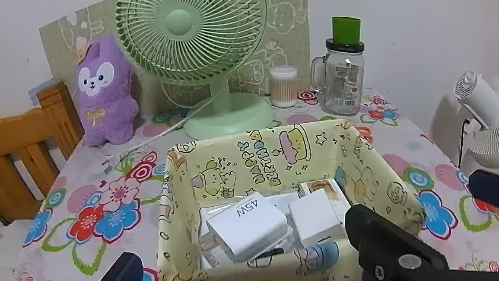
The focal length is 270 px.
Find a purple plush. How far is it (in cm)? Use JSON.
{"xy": [103, 89], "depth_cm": 42.8}
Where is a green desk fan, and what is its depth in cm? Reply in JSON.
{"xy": [189, 23], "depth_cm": 28.1}
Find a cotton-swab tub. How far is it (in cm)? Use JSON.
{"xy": [283, 84], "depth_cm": 49.7}
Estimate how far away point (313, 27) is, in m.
0.498
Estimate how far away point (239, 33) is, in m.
0.307
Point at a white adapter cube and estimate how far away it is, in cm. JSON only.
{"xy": [314, 218], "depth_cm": 23.4}
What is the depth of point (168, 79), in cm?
36.4
